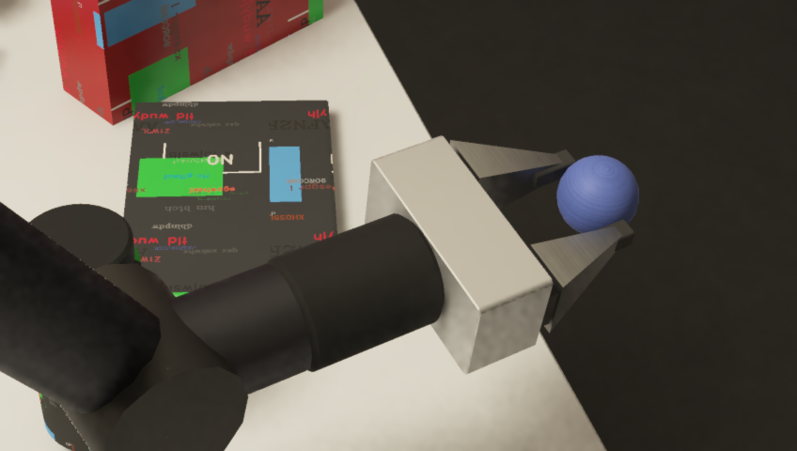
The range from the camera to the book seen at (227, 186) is 0.910 meters.
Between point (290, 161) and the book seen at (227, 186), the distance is 0.049 meters.
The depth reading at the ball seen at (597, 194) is 0.652 meters.
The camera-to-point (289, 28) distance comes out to 1.066 meters.
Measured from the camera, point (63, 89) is 1.005 meters away.
